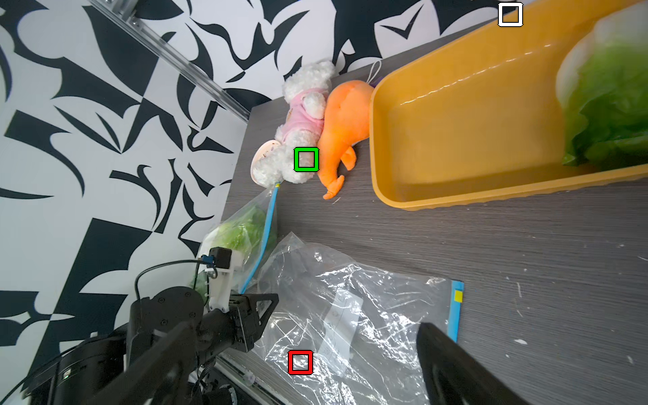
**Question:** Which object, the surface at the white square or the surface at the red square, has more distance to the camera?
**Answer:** The surface at the red square

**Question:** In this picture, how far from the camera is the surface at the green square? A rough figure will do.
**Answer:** 43 centimeters

